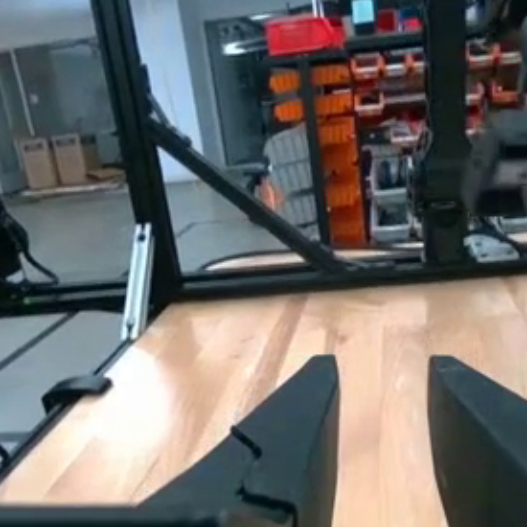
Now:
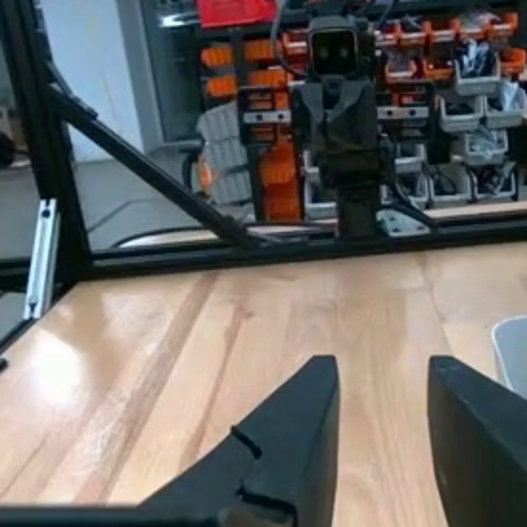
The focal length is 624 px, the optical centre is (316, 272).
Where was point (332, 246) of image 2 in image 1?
[419, 270]
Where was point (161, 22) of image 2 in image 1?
[224, 49]
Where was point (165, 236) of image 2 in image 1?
[250, 259]
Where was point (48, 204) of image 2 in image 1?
[144, 228]
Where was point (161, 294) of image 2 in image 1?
[253, 317]
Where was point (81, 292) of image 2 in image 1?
[173, 314]
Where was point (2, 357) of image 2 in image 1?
[106, 376]
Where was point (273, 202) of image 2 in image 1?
[337, 224]
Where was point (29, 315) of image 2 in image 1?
[127, 335]
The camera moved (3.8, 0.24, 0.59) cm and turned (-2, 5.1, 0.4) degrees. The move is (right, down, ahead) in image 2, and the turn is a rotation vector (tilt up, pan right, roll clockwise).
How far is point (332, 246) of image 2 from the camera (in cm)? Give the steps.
Same point in image 1: (419, 270)
Lens distortion: small
With the camera's turn undone = (419, 270) rotated by (2, -5.1, -0.4) degrees = (363, 248)
Parallax in x = 363 - 332 = 31 px
Pixels from centre = 363 - 316 = 47 px
Depth = (focal length × move right - pixels from centre × move ahead) / parallax = (624 × 3.8 - 47 × 0.59) / 31 = (2371.2 - 27.73) / 31 = 2343.47 / 31 = 75.6 cm
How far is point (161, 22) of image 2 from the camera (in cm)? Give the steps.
Same point in image 1: (224, 49)
Lens distortion: small
With the camera's turn undone = (224, 49) rotated by (2, -5.1, -0.4) degrees = (163, 21)
Parallax in x = 163 - 161 = 2 px, too small to triangulate
Estimated depth ≈ 480.6 cm
